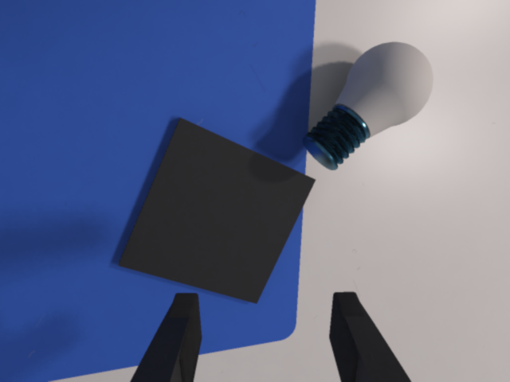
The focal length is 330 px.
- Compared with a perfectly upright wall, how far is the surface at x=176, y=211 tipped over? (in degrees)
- 90 deg.
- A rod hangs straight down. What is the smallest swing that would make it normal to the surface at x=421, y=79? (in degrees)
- 10 deg.
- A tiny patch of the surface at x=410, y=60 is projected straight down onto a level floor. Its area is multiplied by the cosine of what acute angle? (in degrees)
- 30 deg.
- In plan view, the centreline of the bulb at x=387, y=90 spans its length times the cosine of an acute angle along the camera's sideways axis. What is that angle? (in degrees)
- 42 deg.
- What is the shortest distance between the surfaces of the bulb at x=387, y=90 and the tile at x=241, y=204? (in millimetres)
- 12 mm.
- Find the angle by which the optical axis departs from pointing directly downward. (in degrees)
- 21 deg.
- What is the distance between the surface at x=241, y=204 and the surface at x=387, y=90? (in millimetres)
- 98 mm.
